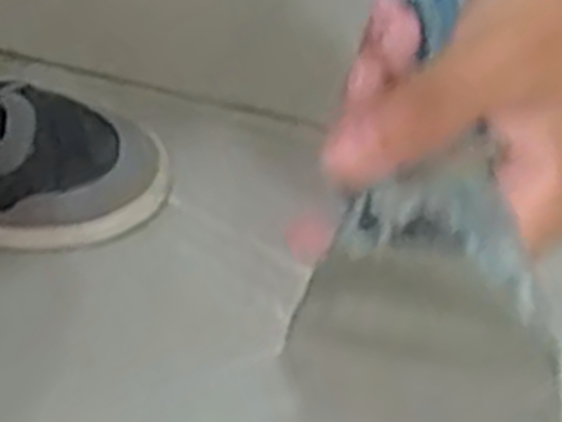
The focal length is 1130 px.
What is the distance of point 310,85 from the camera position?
717mm

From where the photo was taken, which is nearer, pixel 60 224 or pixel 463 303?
pixel 463 303

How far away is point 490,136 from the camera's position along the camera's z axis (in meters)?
0.332

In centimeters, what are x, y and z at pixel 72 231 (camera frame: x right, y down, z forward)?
(-12.0, 1.2, 64.9)

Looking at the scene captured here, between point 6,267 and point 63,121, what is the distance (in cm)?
9.1

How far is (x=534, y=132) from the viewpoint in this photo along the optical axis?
33.2 cm

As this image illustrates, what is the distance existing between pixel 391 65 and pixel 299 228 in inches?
14.09

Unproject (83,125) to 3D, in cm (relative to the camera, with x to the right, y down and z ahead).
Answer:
(-11.7, -5.1, 66.3)

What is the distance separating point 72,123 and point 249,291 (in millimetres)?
145

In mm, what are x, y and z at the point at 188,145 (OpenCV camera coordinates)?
(-59, -42, 719)

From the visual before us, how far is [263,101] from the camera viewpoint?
0.732m

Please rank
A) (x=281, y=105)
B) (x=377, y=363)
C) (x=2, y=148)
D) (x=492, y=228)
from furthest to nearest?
(x=281, y=105) → (x=2, y=148) → (x=492, y=228) → (x=377, y=363)

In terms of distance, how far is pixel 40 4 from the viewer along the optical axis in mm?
747

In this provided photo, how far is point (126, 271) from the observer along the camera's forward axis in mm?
667

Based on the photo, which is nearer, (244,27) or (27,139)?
(27,139)

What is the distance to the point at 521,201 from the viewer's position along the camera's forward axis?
1.094 feet

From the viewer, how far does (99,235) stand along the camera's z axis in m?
0.655

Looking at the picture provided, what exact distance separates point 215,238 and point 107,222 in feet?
0.240

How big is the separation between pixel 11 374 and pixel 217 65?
24.2 centimetres

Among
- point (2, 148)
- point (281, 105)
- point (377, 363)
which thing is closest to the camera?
point (377, 363)

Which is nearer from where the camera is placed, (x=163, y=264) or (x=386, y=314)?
(x=386, y=314)

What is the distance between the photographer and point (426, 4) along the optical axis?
0.353 m

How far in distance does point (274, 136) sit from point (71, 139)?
0.138 meters
